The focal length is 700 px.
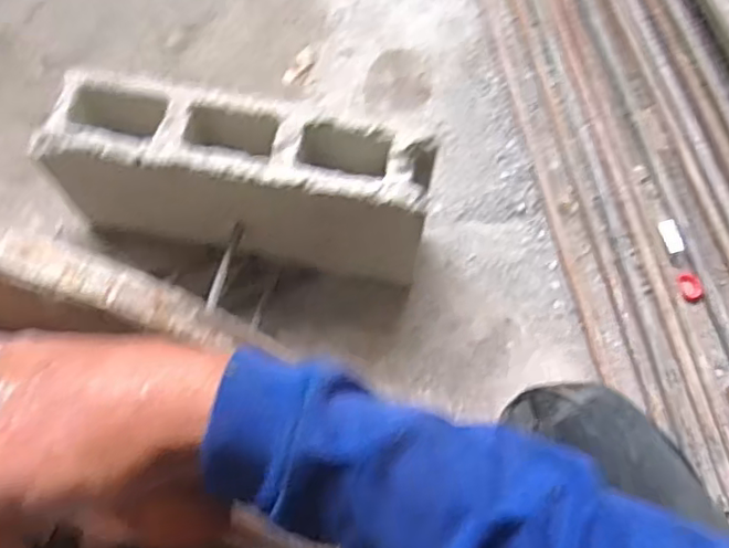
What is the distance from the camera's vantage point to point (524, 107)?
36.46 inches

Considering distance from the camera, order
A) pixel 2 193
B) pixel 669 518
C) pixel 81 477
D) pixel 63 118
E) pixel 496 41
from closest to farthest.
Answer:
1. pixel 81 477
2. pixel 669 518
3. pixel 63 118
4. pixel 2 193
5. pixel 496 41

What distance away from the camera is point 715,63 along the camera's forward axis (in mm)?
965

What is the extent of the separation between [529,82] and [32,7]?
28.31 inches

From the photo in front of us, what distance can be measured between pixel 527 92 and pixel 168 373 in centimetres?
82.2

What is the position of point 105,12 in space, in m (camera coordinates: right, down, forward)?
(-0.380, -0.383, 1.024)

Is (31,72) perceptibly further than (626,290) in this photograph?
Yes

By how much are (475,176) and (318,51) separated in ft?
0.967

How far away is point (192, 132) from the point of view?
2.251ft

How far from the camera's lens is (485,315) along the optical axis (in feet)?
2.711

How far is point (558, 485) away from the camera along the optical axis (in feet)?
0.800

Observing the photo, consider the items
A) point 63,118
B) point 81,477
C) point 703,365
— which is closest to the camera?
point 81,477

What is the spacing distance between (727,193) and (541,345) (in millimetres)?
324

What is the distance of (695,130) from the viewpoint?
929 mm

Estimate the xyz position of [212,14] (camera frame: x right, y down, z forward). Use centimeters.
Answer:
(-22.2, -37.9, 102.0)

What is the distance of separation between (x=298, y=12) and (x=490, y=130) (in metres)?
0.334

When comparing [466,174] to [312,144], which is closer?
[312,144]

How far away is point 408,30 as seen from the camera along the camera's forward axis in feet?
3.309

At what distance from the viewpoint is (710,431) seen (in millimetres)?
761

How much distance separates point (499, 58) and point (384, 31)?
17.0 centimetres

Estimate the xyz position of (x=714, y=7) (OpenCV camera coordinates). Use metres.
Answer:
(0.490, -0.374, 0.978)

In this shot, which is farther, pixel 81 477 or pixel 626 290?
pixel 626 290

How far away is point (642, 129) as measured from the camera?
3.037 feet
